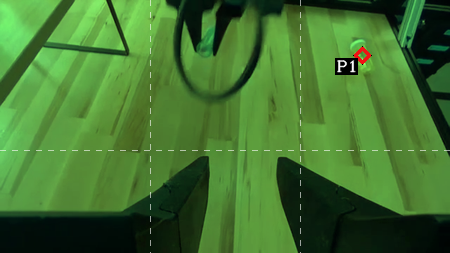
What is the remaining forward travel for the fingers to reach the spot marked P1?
34.4 cm.
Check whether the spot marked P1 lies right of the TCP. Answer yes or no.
Yes.
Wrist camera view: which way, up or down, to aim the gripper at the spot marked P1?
Up.
